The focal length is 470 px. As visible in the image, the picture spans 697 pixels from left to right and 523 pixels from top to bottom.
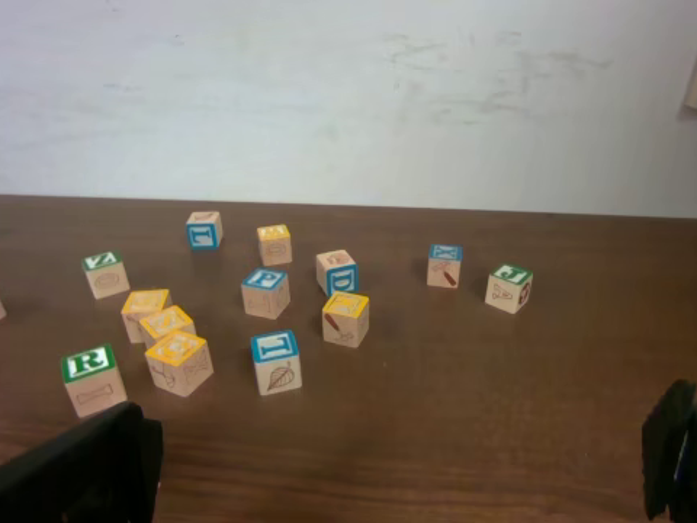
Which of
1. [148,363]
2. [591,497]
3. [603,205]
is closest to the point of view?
[591,497]

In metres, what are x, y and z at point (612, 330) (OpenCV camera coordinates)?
(0.228, 0.060, 0.392)

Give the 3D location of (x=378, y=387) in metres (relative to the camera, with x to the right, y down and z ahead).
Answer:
(0.022, 0.091, 0.341)

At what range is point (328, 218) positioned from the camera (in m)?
0.600

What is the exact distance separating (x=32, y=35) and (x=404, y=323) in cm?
54.8

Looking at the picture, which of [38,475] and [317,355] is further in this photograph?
[317,355]

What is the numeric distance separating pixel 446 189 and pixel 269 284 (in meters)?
0.305

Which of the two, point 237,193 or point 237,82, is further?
point 237,193

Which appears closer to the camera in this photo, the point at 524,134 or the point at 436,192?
the point at 524,134

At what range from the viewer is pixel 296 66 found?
554 millimetres

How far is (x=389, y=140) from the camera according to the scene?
58.7cm

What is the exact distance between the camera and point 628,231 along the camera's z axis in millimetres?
560

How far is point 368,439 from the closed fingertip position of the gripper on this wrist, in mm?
222

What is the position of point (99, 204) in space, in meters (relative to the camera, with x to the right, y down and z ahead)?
(-0.332, -0.077, 0.649)

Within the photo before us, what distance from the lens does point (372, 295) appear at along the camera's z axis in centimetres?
44.4

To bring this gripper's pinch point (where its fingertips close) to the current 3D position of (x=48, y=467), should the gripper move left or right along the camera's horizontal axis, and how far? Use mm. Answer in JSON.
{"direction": "left", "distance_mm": 47}

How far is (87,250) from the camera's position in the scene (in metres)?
0.532

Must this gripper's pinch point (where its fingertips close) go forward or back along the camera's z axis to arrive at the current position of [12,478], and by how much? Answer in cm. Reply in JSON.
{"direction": "back", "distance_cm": 3.1}

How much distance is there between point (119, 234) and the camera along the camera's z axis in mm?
568

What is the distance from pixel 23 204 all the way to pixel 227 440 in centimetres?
53.1

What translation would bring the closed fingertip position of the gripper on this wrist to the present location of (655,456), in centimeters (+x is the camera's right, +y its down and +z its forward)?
(5.3, 0.3, -0.9)

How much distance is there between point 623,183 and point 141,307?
57.1 cm

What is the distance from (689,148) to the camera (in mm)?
550

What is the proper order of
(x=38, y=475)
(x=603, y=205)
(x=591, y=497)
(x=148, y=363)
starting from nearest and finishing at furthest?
1. (x=38, y=475)
2. (x=591, y=497)
3. (x=148, y=363)
4. (x=603, y=205)

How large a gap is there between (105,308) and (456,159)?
0.424 m

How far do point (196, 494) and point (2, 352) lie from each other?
0.744 ft

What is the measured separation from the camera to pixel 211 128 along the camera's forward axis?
60.2cm
